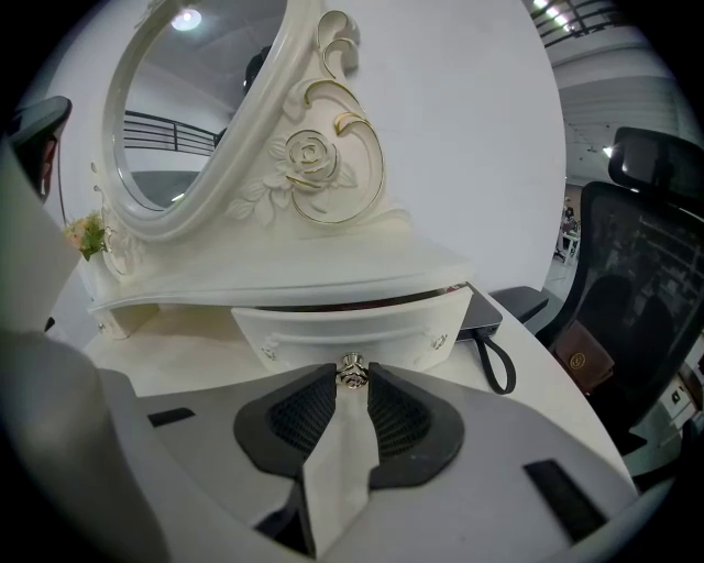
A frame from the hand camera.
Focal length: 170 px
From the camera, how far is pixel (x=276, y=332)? Roughly 0.109 m.
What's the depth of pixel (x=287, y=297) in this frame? Roughly 0.094 m.
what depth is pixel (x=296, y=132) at Roughly 0.140 m.
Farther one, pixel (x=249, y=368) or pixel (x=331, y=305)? Pixel (x=249, y=368).
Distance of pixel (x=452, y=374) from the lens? Roughly 0.118 m.
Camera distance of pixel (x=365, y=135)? Roughly 0.153 m.
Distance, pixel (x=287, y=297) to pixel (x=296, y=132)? Roughly 0.180 m.
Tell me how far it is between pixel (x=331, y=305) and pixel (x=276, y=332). Roughly 0.050 m.
